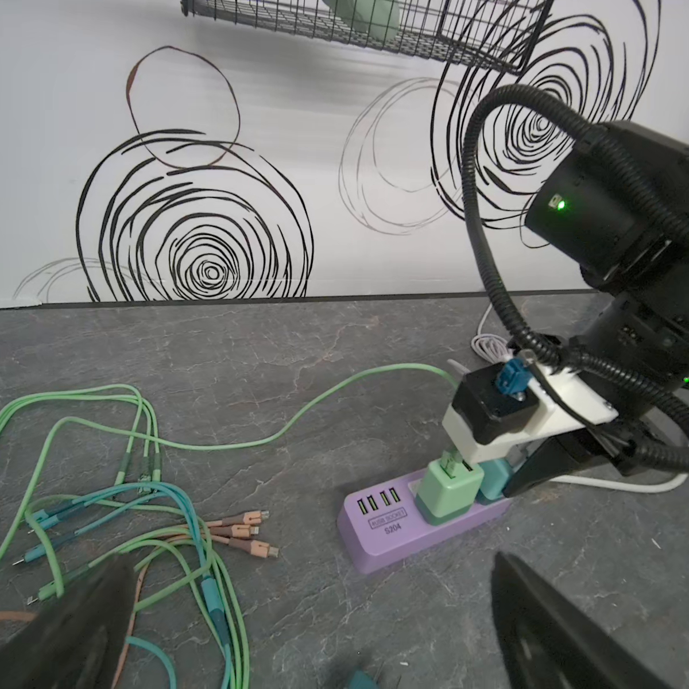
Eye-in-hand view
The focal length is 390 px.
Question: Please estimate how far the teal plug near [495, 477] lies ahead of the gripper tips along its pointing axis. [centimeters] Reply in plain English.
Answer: The teal plug near [495, 477] lies ahead of the gripper tips, along the gripper axis, by 16 centimeters.

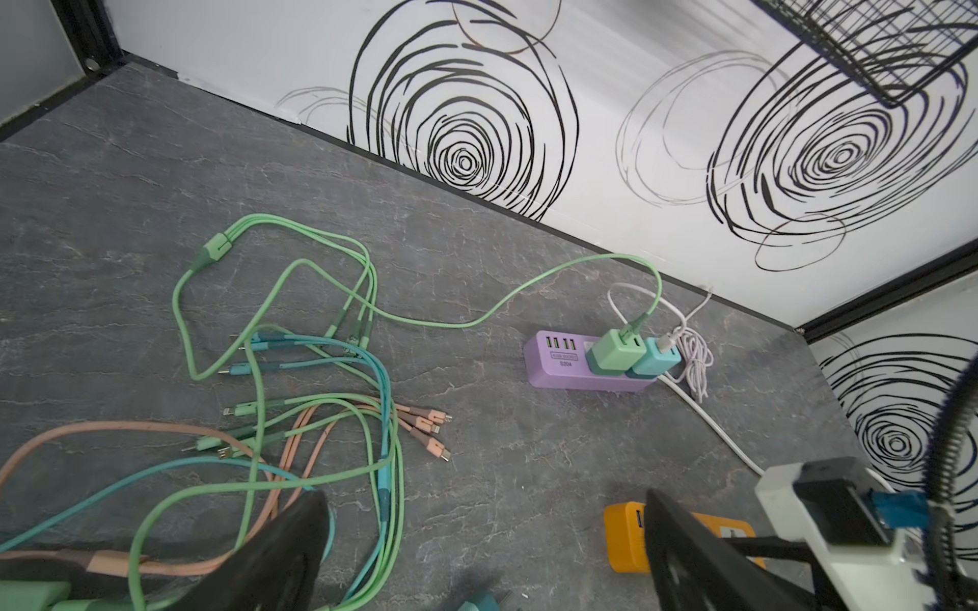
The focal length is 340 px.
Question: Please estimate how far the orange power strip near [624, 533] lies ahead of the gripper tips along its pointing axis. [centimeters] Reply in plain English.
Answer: The orange power strip near [624, 533] lies ahead of the gripper tips, along the gripper axis, by 12 centimeters.

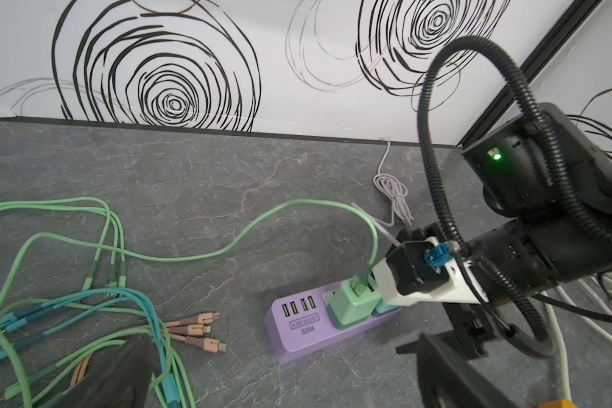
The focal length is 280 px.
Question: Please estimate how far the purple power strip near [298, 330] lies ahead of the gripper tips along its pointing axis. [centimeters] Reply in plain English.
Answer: The purple power strip near [298, 330] lies ahead of the gripper tips, along the gripper axis, by 13 centimeters.

